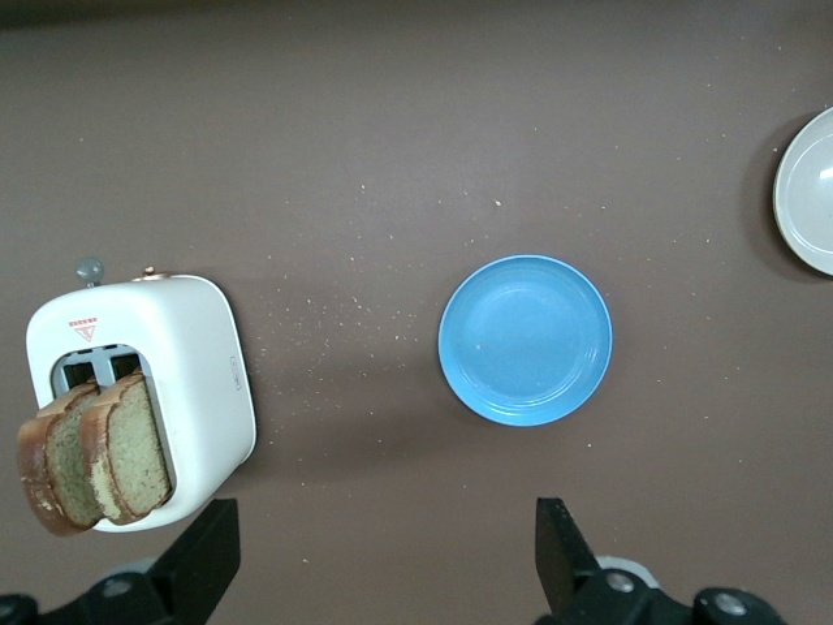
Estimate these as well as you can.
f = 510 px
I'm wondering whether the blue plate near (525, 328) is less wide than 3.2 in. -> No.
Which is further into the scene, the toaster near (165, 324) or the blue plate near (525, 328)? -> blue plate
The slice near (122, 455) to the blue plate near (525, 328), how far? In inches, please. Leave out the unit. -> 16.4
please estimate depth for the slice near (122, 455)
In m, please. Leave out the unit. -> 0.386
